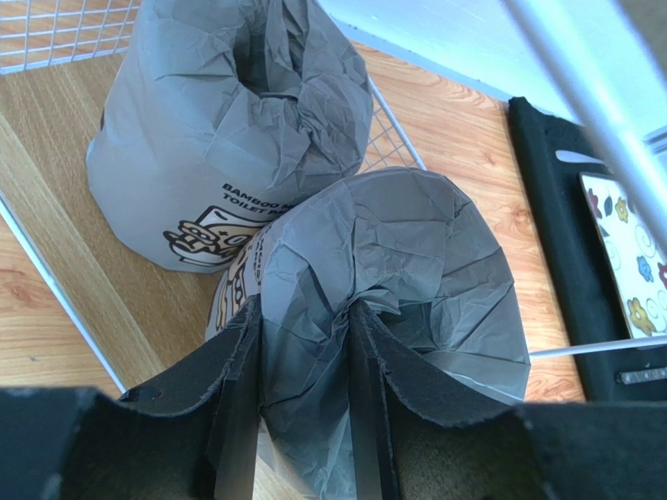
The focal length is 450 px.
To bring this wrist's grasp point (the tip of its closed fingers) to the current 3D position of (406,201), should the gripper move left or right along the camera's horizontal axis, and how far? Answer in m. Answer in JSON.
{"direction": "right", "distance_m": 0.032}

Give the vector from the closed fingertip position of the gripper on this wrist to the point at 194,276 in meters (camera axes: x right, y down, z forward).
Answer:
(-0.070, -0.006, 0.100)

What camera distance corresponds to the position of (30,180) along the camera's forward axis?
0.703 feet

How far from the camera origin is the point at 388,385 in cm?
8.0

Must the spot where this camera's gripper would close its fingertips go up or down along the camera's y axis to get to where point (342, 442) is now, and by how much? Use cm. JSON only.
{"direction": "down", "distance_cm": 3.3}

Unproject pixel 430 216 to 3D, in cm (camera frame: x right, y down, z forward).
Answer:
(3.1, -1.1, 14.7)

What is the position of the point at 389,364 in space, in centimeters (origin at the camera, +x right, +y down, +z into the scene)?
(1.1, 2.3, 9.2)

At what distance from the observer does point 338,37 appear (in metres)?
0.20

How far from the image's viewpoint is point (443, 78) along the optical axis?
484 millimetres

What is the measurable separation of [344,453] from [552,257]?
0.43 metres

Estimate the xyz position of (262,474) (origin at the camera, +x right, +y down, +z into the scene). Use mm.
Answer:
(-38, 121, 240)

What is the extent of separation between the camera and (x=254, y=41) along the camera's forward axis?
0.17 meters

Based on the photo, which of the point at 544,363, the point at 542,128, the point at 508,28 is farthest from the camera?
the point at 542,128

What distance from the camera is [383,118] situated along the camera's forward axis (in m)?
0.41

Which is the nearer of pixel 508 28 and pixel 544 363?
pixel 544 363

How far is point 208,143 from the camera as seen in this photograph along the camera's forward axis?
14.9 centimetres

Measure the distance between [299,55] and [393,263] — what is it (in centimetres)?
9.9

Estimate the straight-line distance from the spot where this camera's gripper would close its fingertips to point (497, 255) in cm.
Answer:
6.6

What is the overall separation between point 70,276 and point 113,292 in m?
0.02

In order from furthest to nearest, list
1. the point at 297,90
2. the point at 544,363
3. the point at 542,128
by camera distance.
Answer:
the point at 542,128, the point at 544,363, the point at 297,90

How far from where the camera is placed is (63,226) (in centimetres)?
21.8

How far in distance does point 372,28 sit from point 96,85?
0.28 metres

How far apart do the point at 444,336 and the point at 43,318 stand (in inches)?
7.46

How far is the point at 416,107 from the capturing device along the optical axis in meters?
0.44

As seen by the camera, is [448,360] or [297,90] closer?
[448,360]

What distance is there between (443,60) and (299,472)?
471 millimetres

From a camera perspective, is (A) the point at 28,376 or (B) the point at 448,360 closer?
(B) the point at 448,360
